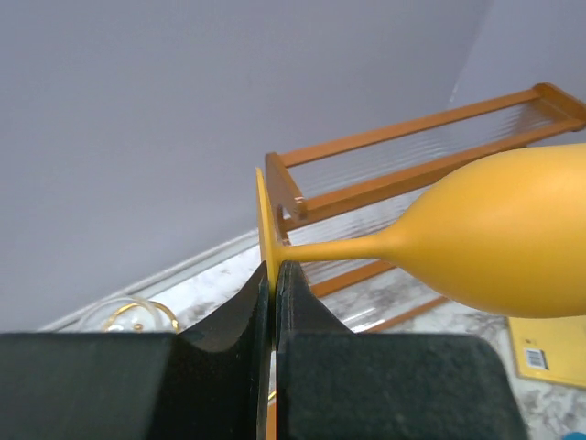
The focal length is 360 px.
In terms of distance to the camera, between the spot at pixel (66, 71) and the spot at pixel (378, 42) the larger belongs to the spot at pixel (378, 42).
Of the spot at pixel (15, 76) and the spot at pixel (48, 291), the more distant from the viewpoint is the spot at pixel (48, 291).
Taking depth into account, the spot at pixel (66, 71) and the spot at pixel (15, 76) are 4.7 cm apart.
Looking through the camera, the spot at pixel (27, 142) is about 41.6 cm away.
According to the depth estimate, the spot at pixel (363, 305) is 65.9 cm from the camera.
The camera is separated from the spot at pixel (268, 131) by 61.6 cm.
